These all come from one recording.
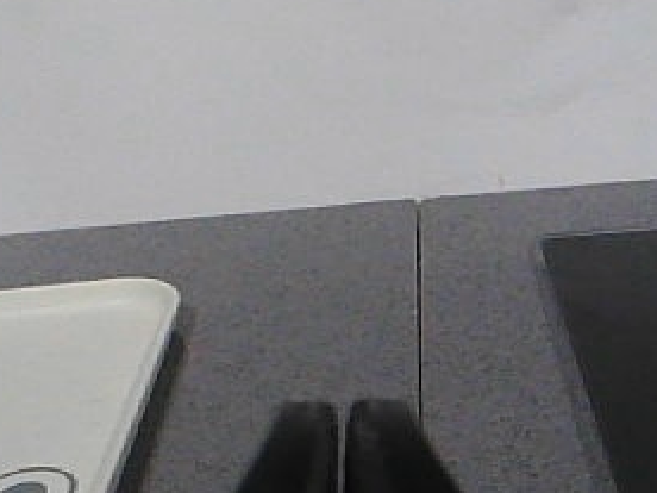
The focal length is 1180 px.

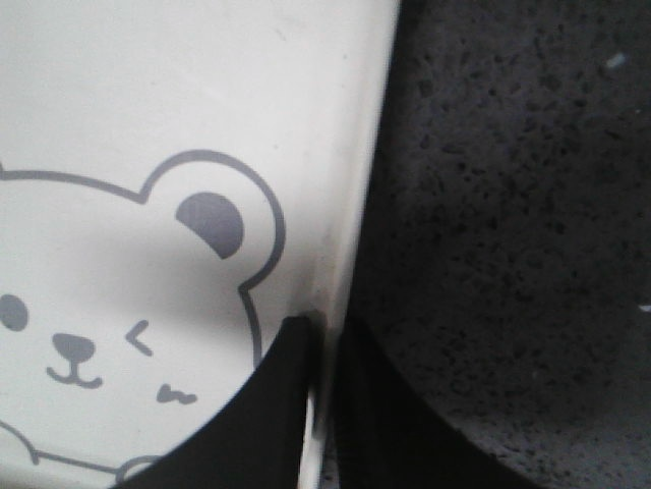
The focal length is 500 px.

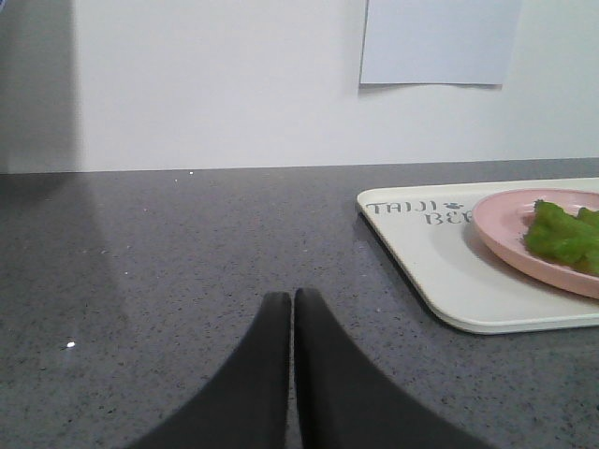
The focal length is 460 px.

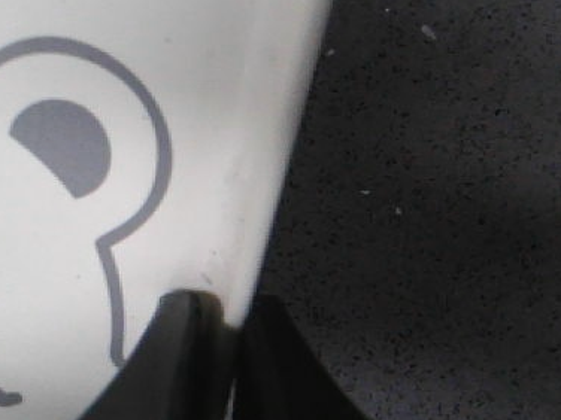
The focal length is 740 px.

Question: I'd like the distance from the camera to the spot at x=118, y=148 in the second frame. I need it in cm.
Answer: 11.2 cm

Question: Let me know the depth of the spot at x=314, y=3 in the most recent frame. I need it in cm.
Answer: 13.1 cm

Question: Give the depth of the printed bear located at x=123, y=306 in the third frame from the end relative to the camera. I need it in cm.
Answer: 12.2 cm

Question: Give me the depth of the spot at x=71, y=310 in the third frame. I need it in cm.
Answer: 33.9 cm

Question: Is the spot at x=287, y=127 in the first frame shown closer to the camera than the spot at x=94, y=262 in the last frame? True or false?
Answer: False

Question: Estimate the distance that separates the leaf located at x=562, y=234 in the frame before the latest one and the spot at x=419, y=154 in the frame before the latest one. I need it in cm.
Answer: 32.7 cm

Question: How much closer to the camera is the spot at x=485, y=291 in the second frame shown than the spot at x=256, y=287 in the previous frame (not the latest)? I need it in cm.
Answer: 25.9 cm

